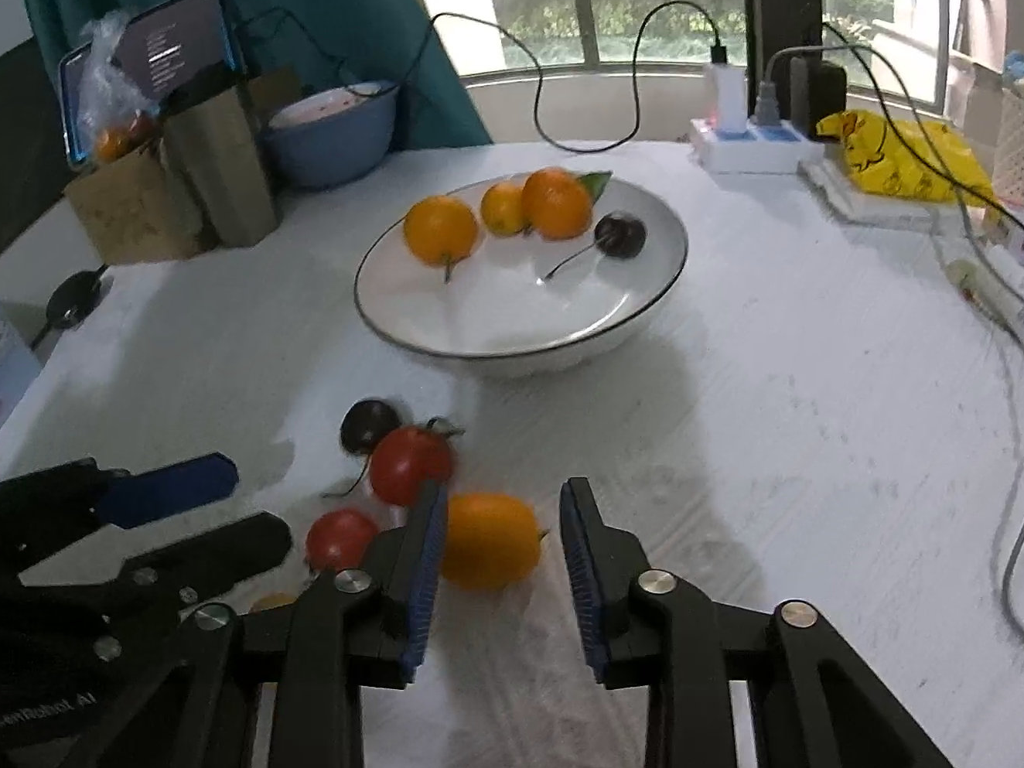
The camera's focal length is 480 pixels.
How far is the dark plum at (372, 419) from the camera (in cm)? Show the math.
Real size ≈ 2.8 cm
Endpoints: (342, 448), (390, 403)
Apparent size = √((390 − 342)² + (448 − 403)²) = 66 px
Distance = focal length × real size / apparent size = 480 × 2.8 / 66 = 20.4 cm
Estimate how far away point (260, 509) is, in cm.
18.9
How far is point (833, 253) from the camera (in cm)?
23.4
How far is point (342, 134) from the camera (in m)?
0.39
